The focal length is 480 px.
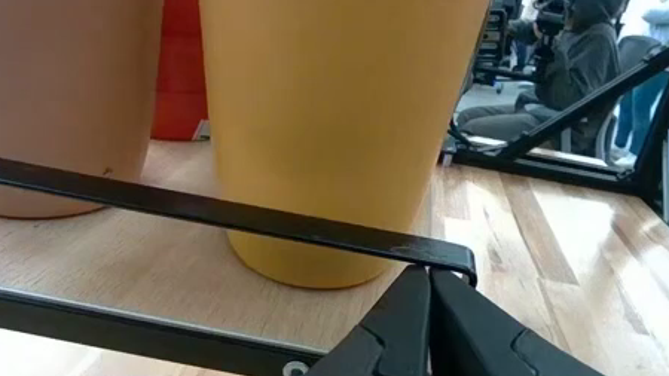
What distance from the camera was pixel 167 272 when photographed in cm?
15.9

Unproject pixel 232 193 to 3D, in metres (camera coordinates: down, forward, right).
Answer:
(0.002, 0.151, -0.030)

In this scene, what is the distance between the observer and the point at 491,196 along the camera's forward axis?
65.1 cm

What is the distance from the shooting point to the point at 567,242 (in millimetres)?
545

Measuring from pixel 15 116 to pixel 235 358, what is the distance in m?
0.101

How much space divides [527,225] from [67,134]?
53.2 centimetres

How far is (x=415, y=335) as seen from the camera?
69 millimetres

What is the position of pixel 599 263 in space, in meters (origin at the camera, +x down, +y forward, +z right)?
(0.085, 0.508, 0.299)

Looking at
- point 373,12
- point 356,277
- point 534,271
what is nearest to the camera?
point 373,12

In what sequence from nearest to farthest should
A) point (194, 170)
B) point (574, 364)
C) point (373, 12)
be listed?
point (574, 364) < point (373, 12) < point (194, 170)

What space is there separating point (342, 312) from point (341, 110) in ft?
0.211

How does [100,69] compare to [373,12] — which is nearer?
[373,12]

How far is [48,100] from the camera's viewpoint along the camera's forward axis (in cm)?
16.0

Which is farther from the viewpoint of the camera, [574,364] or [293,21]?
[293,21]

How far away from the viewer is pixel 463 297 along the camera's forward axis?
0.082 m

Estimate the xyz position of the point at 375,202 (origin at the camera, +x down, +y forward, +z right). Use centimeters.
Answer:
(0.4, 14.0, 1.2)

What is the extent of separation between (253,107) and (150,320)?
6.3 centimetres

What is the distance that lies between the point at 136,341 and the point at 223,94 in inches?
2.79

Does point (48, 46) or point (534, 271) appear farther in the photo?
point (534, 271)

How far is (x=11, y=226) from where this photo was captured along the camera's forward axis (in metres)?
0.173

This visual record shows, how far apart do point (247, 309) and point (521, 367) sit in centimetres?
10.3

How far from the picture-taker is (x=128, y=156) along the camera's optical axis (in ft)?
0.624

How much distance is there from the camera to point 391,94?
0.411 feet
